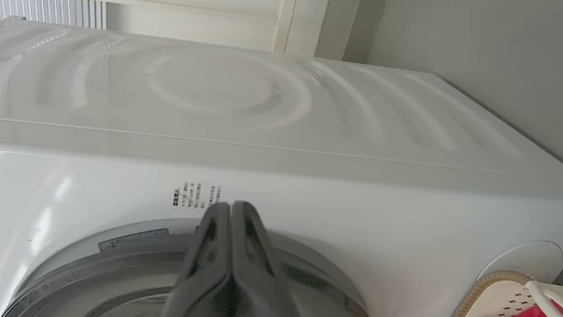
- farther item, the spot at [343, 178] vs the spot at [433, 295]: The spot at [433, 295]
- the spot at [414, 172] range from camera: 45.5 centimetres
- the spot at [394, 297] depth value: 51.3 centimetres
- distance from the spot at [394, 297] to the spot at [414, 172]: 16.3 centimetres
